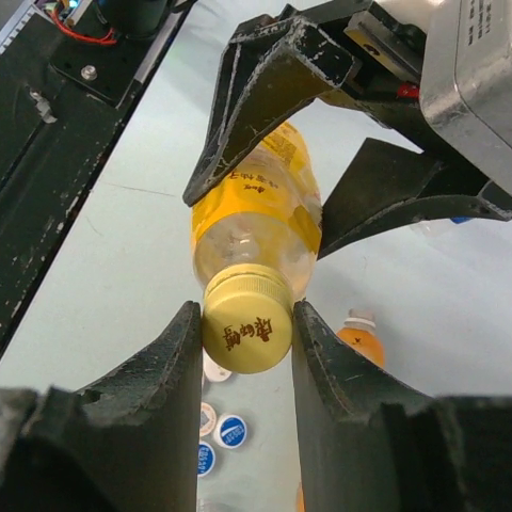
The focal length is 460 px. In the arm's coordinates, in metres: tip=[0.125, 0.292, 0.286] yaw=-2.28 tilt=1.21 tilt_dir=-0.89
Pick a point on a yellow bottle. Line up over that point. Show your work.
Yellow bottle: at (257, 216)
Going straight down, the gripper lands at: (110, 361)
Error right in the picture ≈ 0.012 m
Error up in the picture ≈ 0.040 m
Picture right, in the arm's axes = (cos(yaw), sin(yaw)) = (cos(-2.28), sin(-2.28)) = (-0.651, -0.759)
Picture up, in the arm's axes = (-sin(yaw), cos(yaw)) = (0.759, -0.651)
Move = error right × picture right + error up × picture up = 0.012 × (-0.651, -0.759) + 0.040 × (0.759, -0.651) = (0.023, -0.035) m
Target = tip + move = (0.125, 0.292) + (0.023, -0.035) = (0.148, 0.257) m
Distance to move = √(0.023² + (-0.035)²) = 0.042 m
Lined up to begin with (within 0.02 m)? 0.042 ≥ 0.02, so no
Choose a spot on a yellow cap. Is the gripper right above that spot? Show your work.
Yellow cap: at (248, 320)
Going straight down, the gripper lands at: (110, 361)
Error right in the picture ≈ -0.007 m (measured parallel to the ground, though from here the point appears right of the landing spot)
Error up in the picture ≈ -0.005 m (measured parallel to the ground, though from here the point appears above the landing spot)
Picture right, in the arm's axes = (cos(yaw), sin(yaw)) = (cos(-2.28), sin(-2.28)) = (-0.651, -0.759)
Picture up, in the arm's axes = (-sin(yaw), cos(yaw)) = (0.759, -0.651)
Move = error right × picture right + error up × picture up = -0.007 × (-0.651, -0.759) + (-0.005) × (0.759, -0.651) = (0.001, 0.009) m
Target = tip + move = (0.125, 0.292) + (0.001, 0.009) = (0.126, 0.301) m
Distance to move = √(0.001² + 0.009²) = 0.009 m
Lined up (within 0.02 m)? 0.009 < 0.02, so yes
